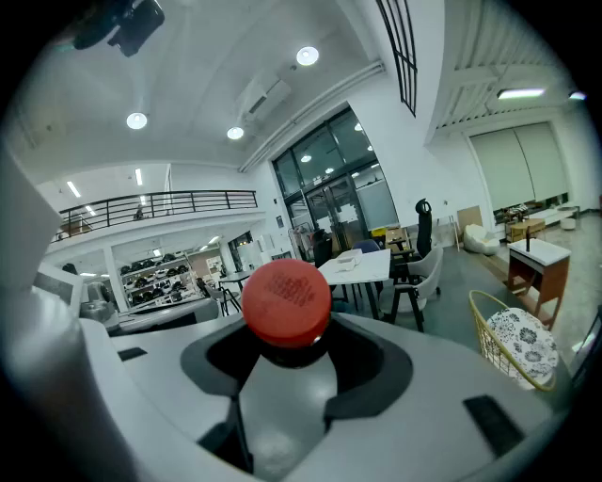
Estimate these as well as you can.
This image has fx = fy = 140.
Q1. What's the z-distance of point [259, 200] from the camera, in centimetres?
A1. approximately 575cm

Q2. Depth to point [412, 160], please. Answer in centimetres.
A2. approximately 253cm

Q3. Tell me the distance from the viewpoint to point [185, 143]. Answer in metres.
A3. approximately 3.39m

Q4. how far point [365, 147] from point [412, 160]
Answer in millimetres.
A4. approximately 1356mm

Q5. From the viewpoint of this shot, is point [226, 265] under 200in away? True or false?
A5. false

